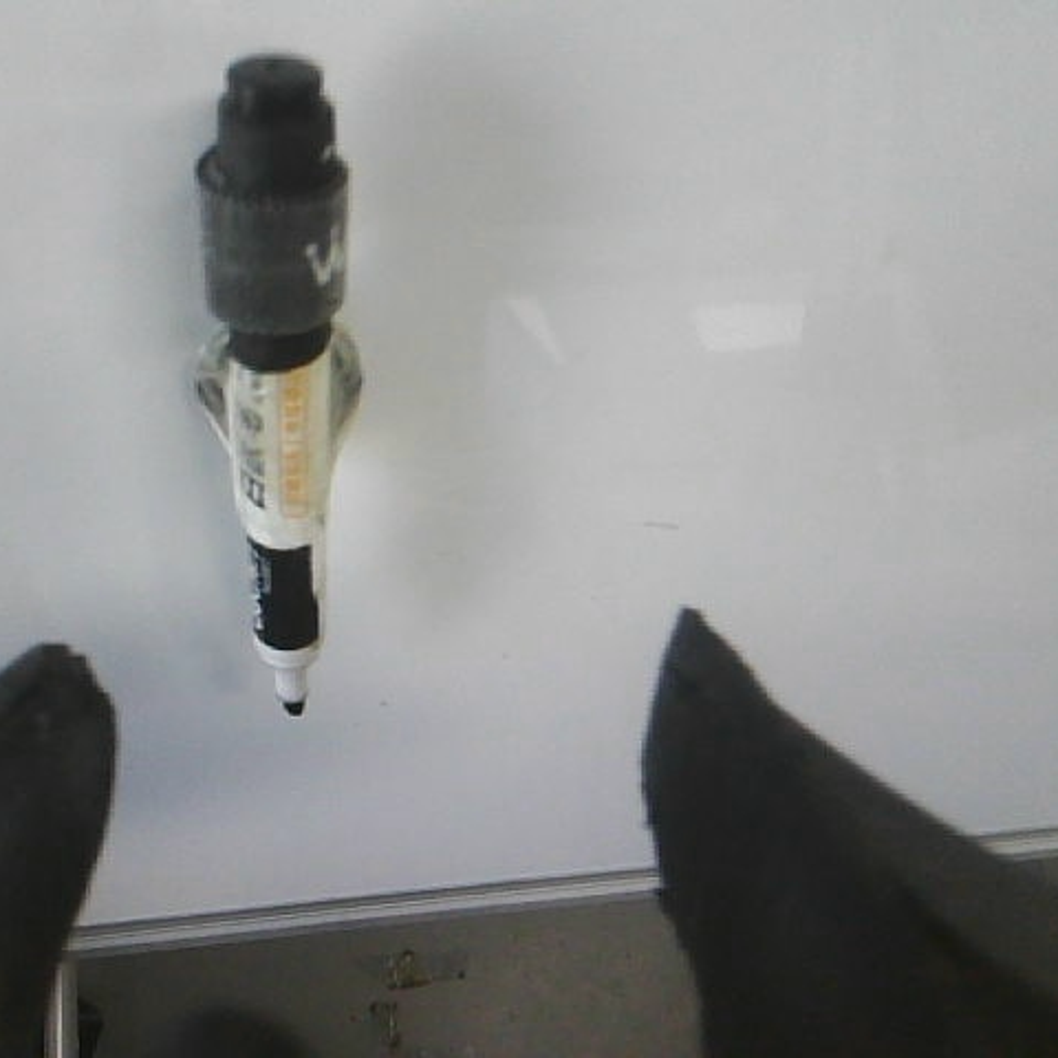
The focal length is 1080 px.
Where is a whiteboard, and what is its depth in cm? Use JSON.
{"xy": [715, 309], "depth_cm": 20.0}
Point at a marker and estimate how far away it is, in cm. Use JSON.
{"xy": [278, 373], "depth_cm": 16.9}
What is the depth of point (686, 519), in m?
0.24
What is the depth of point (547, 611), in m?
0.25
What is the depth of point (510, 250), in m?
0.19
